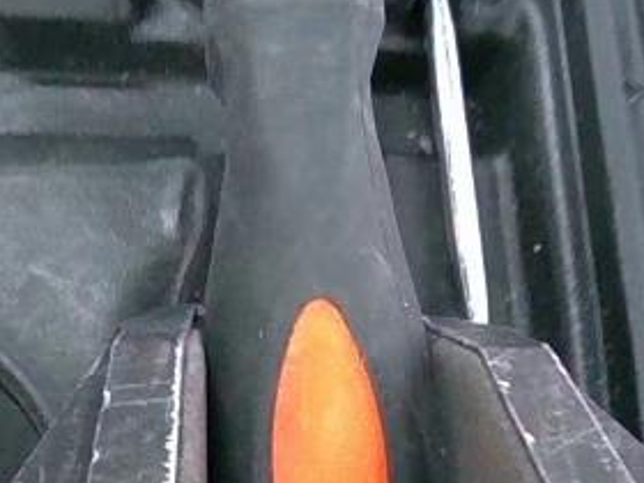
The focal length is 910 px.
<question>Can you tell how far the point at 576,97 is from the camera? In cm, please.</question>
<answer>It's roughly 13.9 cm from the lens.</answer>
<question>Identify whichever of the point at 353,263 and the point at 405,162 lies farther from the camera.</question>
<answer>The point at 405,162 is farther.</answer>
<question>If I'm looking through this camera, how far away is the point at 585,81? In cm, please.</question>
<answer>Around 13.7 cm.</answer>
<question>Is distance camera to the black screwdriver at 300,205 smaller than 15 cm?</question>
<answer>Yes.</answer>
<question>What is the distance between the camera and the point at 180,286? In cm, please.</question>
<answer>I'd say 11.5 cm.</answer>
